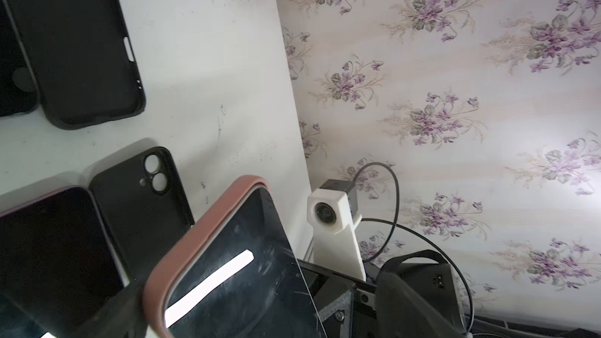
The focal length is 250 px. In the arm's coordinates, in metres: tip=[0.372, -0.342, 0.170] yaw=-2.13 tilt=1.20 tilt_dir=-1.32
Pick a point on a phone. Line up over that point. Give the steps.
Phone: pixel (230, 311)
Where the gripper would land: (62, 264)
Error right in the image ≈ 0.012 m
Error up in the image ≈ -0.012 m
Image right, in the arm's axes = (cos(yaw), sin(yaw)) = (cos(-2.13), sin(-2.13)) = (-0.531, -0.848)
Image up, in the arm's axes = (-sin(yaw), cos(yaw)) = (0.848, -0.531)
Move = error right * image right + error up * image up = 0.012 * (-0.531, -0.848) + (-0.012) * (0.848, -0.531) = (-0.017, -0.004) m
Goal = tip + move = (0.372, -0.342) + (-0.017, -0.004) = (0.355, -0.346) m
Length of the move = sqrt((-0.017)^2 + (-0.004)^2) = 0.017 m
Lined up to begin with (within 0.02 m)? 0.017 < 0.02, so yes
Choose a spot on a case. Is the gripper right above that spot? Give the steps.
Case: pixel (63, 4)
Where the gripper would land: (62, 264)
Error right in the image ≈ -0.032 m
Error up in the image ≈ 0.164 m
Image right, in the arm's axes = (cos(yaw), sin(yaw)) = (cos(-2.13), sin(-2.13)) = (-0.531, -0.848)
Image up, in the arm's axes = (-sin(yaw), cos(yaw)) = (0.848, -0.531)
Move = error right * image right + error up * image up = -0.032 * (-0.531, -0.848) + 0.164 * (0.848, -0.531) = (0.156, -0.060) m
Goal = tip + move = (0.372, -0.342) + (0.156, -0.060) = (0.528, -0.402) m
Length of the move = sqrt(0.156^2 + (-0.060)^2) = 0.167 m
Lined up (within 0.02 m)? 0.167 >= 0.02, so no
